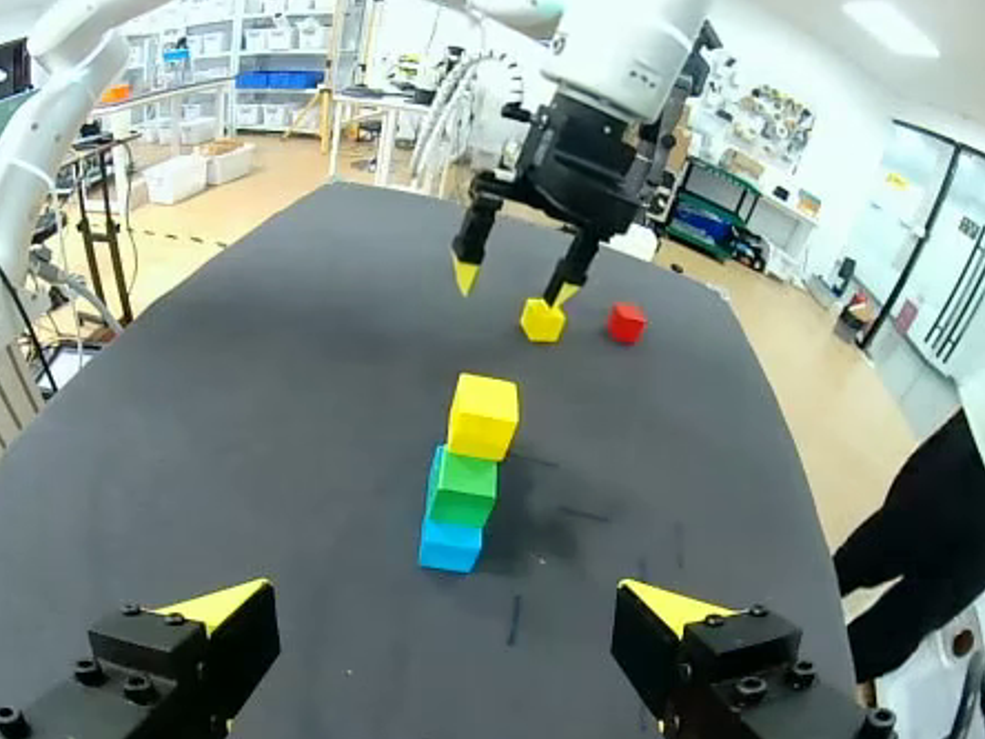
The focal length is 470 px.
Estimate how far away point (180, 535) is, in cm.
23.6
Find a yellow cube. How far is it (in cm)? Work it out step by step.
Pixel: (484, 405)
Edge pixels: (477, 455), (491, 379)
Apparent span = √((491 - 477)² + (455 - 379)²) = 77 px
True span ≈ 4.0 cm
Distance = focal length · true span / apparent span = 470 · 4.0 / 77 = 24.4 cm
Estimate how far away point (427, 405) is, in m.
0.353
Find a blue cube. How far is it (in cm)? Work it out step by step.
Pixel: (451, 549)
Edge pixels: (419, 541), (478, 553)
Apparent span = √((478 - 419)² + (553 - 541)²) = 60 px
True span ≈ 3.2 cm
Distance = focal length · true span / apparent span = 470 · 3.2 / 60 = 25.1 cm
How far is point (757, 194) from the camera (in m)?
2.854
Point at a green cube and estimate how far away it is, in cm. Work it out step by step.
Pixel: (460, 482)
Edge pixels: (456, 523), (467, 458)
Apparent span = √((467 - 456)² + (523 - 458)²) = 66 px
True span ≈ 3.5 cm
Distance = focal length · true span / apparent span = 470 · 3.5 / 66 = 24.9 cm
